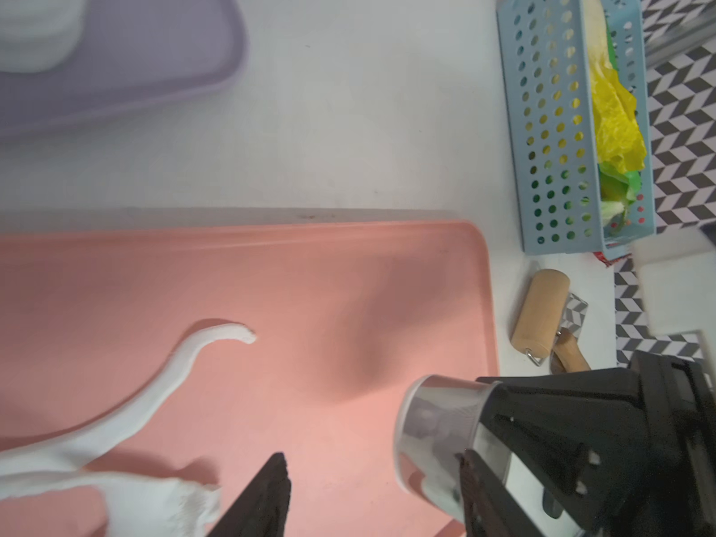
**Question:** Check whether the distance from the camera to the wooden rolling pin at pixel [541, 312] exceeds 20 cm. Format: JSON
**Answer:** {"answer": true}

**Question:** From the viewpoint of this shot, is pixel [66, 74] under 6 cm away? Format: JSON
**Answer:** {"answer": false}

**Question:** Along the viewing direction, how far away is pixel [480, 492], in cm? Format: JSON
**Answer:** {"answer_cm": 7.2}

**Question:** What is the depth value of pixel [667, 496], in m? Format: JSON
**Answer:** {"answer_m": 0.119}

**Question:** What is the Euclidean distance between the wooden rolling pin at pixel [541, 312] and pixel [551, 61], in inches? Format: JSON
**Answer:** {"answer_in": 9.9}

